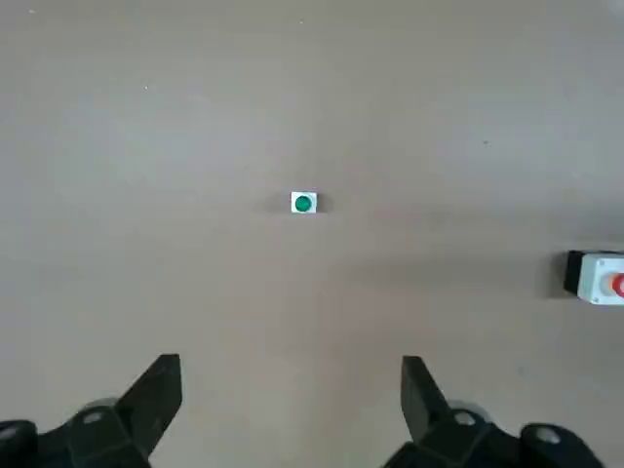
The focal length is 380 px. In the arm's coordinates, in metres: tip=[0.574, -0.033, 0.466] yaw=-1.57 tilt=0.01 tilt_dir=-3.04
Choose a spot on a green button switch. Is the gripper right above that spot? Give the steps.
Green button switch: at (303, 203)
Where the gripper would land: (312, 230)
Offset right in the picture ≈ -0.013 m
Offset up in the picture ≈ 0.046 m
Picture right, in the arm's axes = (cos(yaw), sin(yaw)) = (cos(-1.57), sin(-1.57)) = (0.001, -1.000)
Picture up, in the arm's axes = (-sin(yaw), cos(yaw)) = (1.000, 0.001)
Move = offset right * picture right + offset up * picture up = -0.013 * (0.001, -1.000) + 0.046 * (1.000, 0.001) = (0.046, 0.013) m
Goal = tip + move = (0.574, -0.033) + (0.046, 0.013) = (0.620, -0.020) m
Length of the move = sqrt(0.046^2 + 0.013^2) = 0.048 m
Lined up (within 0.02 m)? 0.048 >= 0.02, so no
